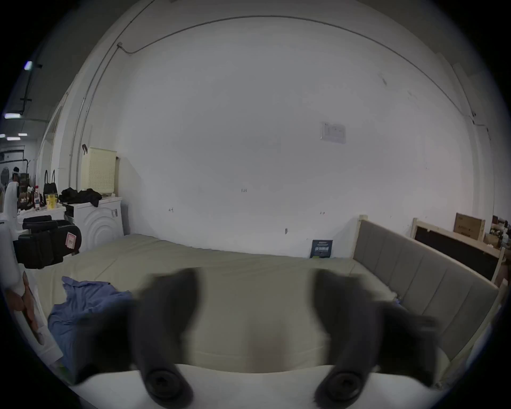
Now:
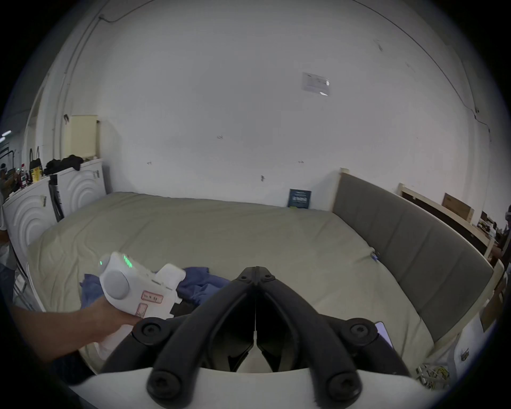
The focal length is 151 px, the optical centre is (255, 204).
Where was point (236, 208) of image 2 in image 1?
[262, 262]
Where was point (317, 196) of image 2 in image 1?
[338, 244]
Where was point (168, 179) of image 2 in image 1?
[190, 228]
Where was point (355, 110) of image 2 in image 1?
[369, 155]
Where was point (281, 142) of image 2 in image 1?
[303, 195]
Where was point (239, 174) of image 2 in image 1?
[263, 227]
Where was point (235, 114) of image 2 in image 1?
[259, 168]
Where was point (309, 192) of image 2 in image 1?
[330, 241]
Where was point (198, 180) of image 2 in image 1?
[221, 232]
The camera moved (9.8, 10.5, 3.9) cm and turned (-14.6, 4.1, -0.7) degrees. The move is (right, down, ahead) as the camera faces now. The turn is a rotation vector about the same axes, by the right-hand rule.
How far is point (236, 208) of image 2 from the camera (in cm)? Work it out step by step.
Match in image 1: (262, 262)
Lens distortion: small
Corrected for the turn = (262, 262) rotated by (14.6, -4.1, 0.7) degrees = (251, 221)
Parallax in x = 251 − 236 = 15 px
Pixels from centre = 251 − 255 = -4 px
Depth = (focal length × move right − pixels from centre × move ahead) ÷ parallax = (151 × 9.8 − (-4) × 3.9) ÷ 15 = (1479.8 − (-15.6)) ÷ 15 = 1495.4 ÷ 15 = 99.7 cm
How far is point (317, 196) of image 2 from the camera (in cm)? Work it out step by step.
Match in image 1: (338, 244)
Lens distortion: too large to triangulate
Estimated depth ≈ 116.1 cm
